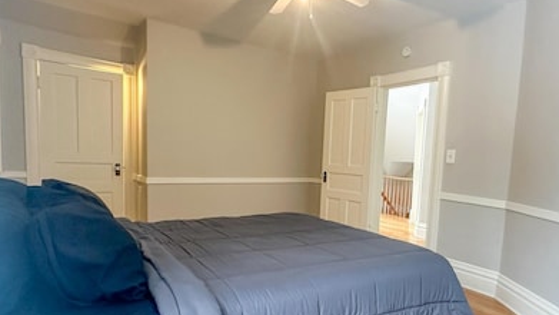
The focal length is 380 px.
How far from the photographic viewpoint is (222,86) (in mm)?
4423

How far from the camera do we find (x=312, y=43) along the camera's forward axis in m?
4.54

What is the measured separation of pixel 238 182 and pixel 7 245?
11.6 ft

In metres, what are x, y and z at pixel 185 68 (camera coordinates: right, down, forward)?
(-0.97, -0.91, 4.17)

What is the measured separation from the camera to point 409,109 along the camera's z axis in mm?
8560

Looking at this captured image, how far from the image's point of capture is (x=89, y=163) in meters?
4.44

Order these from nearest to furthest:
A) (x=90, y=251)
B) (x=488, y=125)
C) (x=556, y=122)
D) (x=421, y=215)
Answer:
(x=90, y=251)
(x=556, y=122)
(x=488, y=125)
(x=421, y=215)

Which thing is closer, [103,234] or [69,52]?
[103,234]

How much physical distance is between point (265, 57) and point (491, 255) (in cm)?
324

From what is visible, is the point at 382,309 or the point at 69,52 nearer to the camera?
the point at 382,309

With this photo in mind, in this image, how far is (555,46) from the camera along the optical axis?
2.58 meters

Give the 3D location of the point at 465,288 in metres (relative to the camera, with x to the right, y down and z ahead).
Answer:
(1.66, 1.17, 3.18)

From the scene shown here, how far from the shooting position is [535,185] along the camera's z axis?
2.63 m

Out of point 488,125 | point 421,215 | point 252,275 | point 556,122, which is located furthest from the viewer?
point 421,215

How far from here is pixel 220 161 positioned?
4.44 meters

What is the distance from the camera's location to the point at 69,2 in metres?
3.60

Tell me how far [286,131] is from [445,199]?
7.13ft

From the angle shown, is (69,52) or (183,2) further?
(69,52)

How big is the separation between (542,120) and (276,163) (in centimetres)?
295

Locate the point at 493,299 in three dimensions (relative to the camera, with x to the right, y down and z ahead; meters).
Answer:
(1.76, 1.17, 2.91)

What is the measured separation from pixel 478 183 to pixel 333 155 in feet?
5.69

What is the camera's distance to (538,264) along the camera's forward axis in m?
2.51

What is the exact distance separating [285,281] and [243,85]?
339 centimetres
